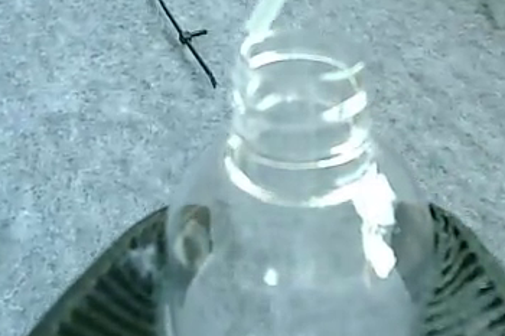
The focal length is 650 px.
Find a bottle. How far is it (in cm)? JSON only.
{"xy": [305, 290], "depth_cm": 11.5}
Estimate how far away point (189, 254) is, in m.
0.107
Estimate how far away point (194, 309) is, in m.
0.106
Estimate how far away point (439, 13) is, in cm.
35.3
